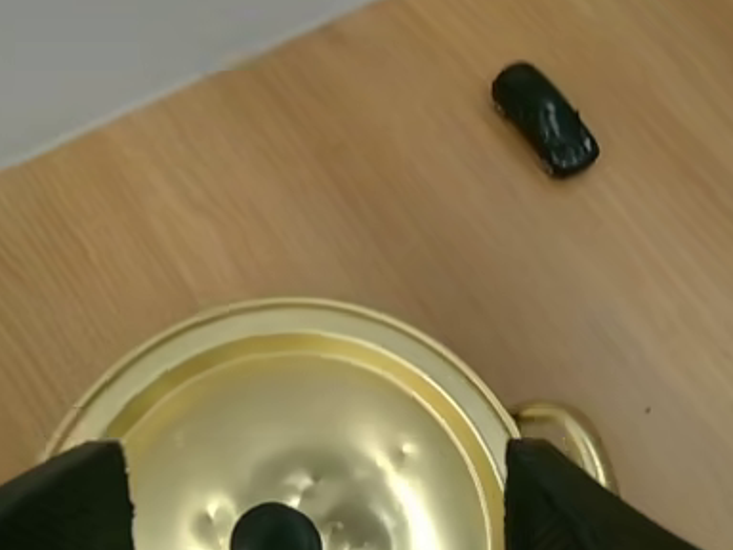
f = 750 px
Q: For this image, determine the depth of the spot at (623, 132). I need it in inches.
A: That's 15.3 inches.
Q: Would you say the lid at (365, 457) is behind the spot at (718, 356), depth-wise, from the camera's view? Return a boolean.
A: false
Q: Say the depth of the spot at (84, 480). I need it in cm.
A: Looks like 10.6 centimetres.
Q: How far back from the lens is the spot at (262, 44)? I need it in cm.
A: 40.5 centimetres from the camera.
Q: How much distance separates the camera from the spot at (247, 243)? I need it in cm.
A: The spot at (247, 243) sits about 35.8 centimetres away.
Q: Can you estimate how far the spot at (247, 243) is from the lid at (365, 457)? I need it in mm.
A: About 149 millimetres, straight-line.
